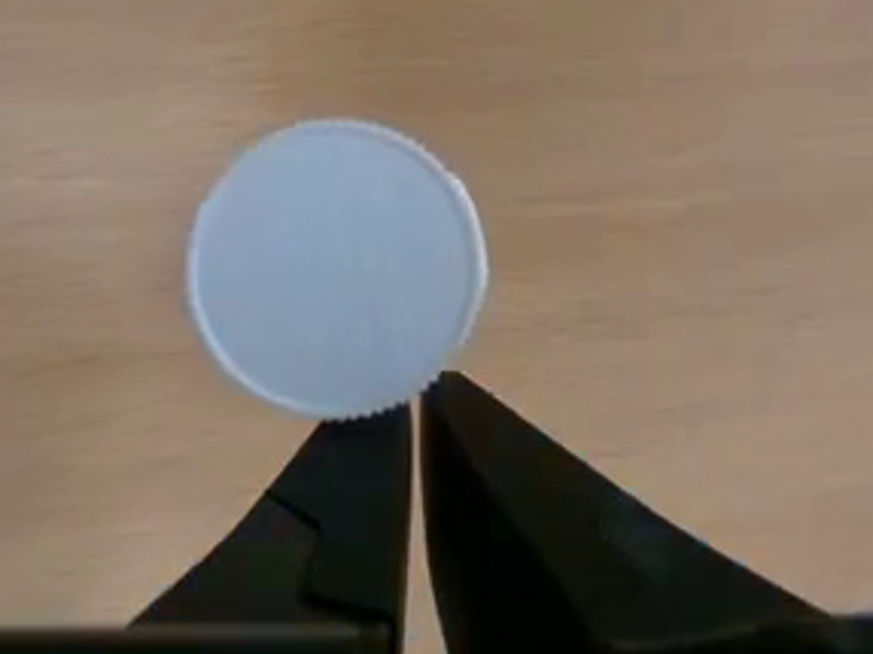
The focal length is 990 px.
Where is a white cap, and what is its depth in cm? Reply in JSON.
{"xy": [339, 241], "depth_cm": 8.5}
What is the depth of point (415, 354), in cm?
8.6
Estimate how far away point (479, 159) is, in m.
0.150
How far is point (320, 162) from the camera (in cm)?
8.5
